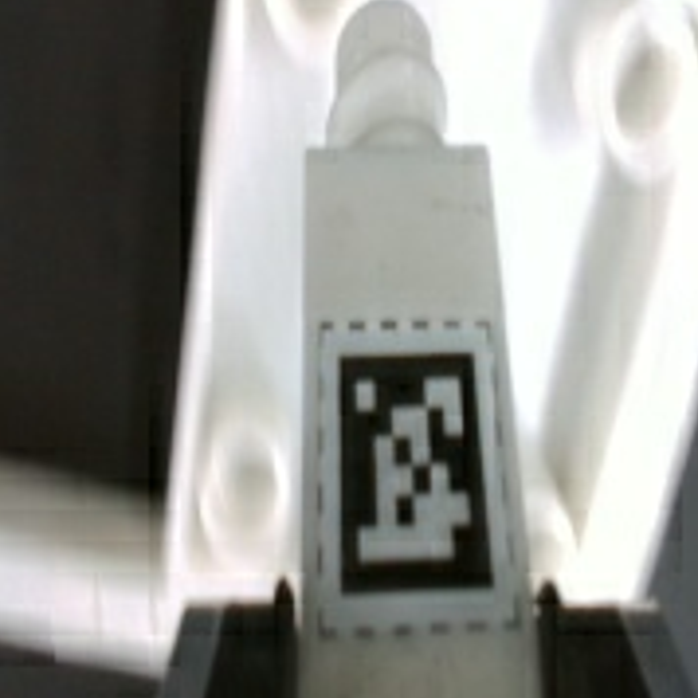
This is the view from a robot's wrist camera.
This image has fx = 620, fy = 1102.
how far is point (601, 92) from point (25, 49) in real life
(a) 74 mm
(b) 121 mm
(c) 45 mm
(d) 199 mm
=> d
distance camera point (162, 272)
(a) 116 mm
(b) 235 mm
(c) 165 mm
=> b
Could you work out the distance between point (162, 272) and point (256, 433)?
(a) 86 mm
(b) 28 mm
(c) 16 mm
(d) 49 mm
=> d
I'd like to know which is nearer the camera: point (198, 511) or point (688, 421).
(a) point (198, 511)
(b) point (688, 421)
=> a
Please estimate how far point (515, 374) lies from point (198, 511).
(a) 212 mm
(b) 346 mm
(c) 130 mm
=> c
Which of the two, point (25, 49) or point (515, 374), is further from the camera?
(a) point (515, 374)
(b) point (25, 49)
=> a
100 mm: is point (256, 433) farther than that from the camera?
(a) Yes
(b) No
=> a
